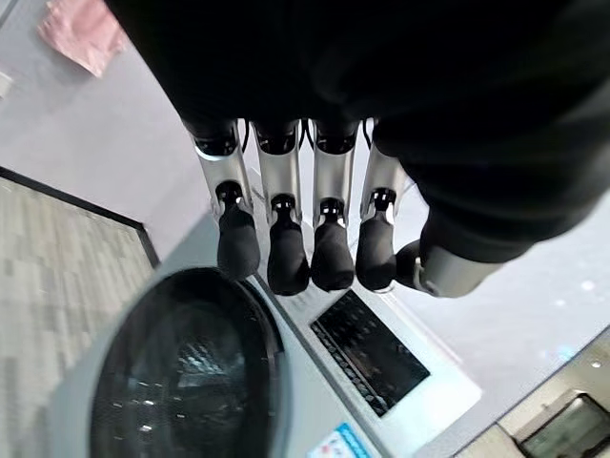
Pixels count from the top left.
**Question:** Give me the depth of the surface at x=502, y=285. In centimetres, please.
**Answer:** 82.6 centimetres.

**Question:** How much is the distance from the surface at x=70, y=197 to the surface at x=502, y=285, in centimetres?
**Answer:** 182.4 centimetres.

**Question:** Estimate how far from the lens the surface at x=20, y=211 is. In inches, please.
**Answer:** 44.5 inches.

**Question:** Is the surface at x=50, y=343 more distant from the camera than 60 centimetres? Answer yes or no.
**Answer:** Yes.

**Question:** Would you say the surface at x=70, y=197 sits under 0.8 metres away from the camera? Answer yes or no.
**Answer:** No.

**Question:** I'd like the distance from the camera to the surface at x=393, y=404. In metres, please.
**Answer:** 0.362 metres.

